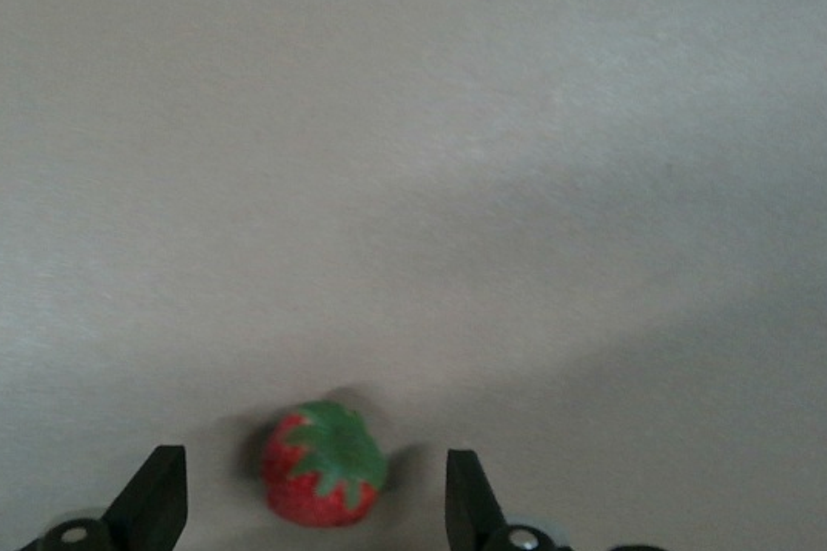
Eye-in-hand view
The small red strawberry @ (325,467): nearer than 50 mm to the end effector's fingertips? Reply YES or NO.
YES
